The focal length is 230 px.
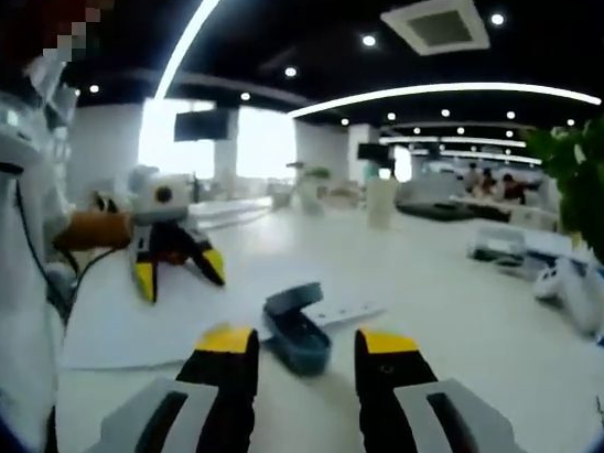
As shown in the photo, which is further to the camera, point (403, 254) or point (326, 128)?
point (326, 128)

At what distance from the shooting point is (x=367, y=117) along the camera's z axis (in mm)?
5632

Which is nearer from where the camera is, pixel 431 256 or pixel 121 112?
pixel 431 256

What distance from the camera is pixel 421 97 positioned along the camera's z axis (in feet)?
13.256

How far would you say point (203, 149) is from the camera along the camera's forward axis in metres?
4.208

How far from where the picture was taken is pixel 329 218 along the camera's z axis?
2.332 ft

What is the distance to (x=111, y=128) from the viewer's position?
9.734ft

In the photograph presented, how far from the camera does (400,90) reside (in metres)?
3.491

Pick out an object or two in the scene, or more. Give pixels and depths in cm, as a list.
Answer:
- paper (146, 326): 15.5 cm
- punch (294, 326): 15.0 cm
- white counter (466, 332): 15.2 cm

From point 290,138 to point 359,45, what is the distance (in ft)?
10.239

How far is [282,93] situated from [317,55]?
160.5 cm

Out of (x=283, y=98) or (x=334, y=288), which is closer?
(x=334, y=288)

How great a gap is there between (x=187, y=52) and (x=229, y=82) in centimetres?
119.0

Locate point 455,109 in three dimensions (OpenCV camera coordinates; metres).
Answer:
(3.537, -2.682, 4.046)

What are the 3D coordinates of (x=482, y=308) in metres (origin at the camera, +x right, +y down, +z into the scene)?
(0.192, 0.087, 0.184)

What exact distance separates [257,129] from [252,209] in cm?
465.1

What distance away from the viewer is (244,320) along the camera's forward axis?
0.189 metres

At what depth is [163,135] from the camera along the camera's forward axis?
367.5cm
